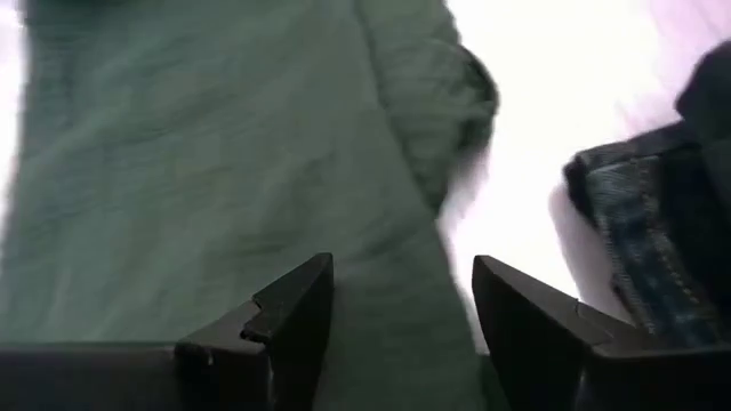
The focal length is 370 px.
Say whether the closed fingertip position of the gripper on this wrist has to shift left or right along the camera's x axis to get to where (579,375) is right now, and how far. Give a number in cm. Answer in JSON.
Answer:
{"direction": "right", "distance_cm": 2.7}

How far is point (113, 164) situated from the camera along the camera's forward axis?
0.580ft

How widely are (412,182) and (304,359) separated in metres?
0.073

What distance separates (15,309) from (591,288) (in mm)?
229

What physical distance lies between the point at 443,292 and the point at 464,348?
1.7cm

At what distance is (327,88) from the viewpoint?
16.5 cm

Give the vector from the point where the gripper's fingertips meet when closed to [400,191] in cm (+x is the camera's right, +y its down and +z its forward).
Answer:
(0.1, -2.4, 2.4)

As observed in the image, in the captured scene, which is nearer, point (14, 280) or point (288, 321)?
point (288, 321)

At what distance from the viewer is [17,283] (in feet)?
0.523

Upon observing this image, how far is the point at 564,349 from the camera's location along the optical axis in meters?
0.068

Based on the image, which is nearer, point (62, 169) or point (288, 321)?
point (288, 321)

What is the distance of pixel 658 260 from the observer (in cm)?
10.7

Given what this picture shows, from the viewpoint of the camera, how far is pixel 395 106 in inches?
5.95

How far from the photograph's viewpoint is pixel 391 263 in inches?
4.80

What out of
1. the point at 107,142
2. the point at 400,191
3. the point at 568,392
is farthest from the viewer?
the point at 107,142

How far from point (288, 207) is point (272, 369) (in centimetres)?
8.5

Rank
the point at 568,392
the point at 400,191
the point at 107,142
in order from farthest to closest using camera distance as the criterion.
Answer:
the point at 107,142, the point at 400,191, the point at 568,392

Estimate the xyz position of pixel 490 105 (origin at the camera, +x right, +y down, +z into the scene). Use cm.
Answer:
(5.2, -4.3, 15.5)

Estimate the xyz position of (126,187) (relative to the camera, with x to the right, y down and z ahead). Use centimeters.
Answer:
(-11.1, -0.9, 16.9)

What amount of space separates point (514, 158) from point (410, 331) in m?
0.090

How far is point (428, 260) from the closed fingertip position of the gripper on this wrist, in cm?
1.6

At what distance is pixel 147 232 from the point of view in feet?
0.512

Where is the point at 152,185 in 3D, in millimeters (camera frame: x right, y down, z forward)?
(-97, -10, 167)

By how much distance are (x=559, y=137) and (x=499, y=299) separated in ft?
0.316

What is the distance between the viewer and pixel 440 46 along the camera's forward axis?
0.161 m

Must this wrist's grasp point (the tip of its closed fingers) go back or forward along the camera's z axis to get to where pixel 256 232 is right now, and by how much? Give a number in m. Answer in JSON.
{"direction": "forward", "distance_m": 0.032}

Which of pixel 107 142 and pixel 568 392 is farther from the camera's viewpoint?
pixel 107 142
